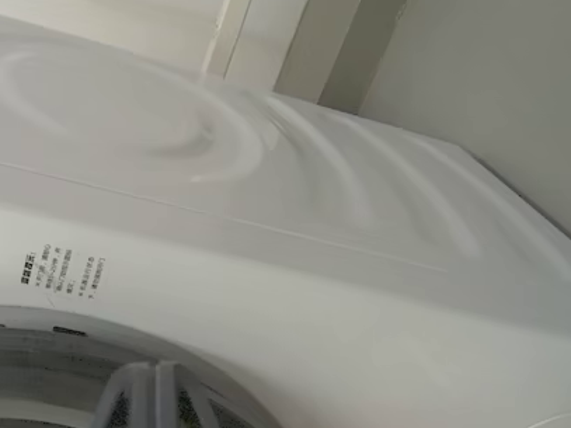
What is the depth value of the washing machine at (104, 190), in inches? 18 inches, roughly.
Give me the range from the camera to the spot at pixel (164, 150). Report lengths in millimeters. About 559 millimeters.
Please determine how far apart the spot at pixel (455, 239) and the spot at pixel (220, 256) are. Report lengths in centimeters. 25 centimeters or so.
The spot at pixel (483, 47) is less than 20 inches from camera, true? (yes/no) No
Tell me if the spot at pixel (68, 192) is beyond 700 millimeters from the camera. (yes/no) No
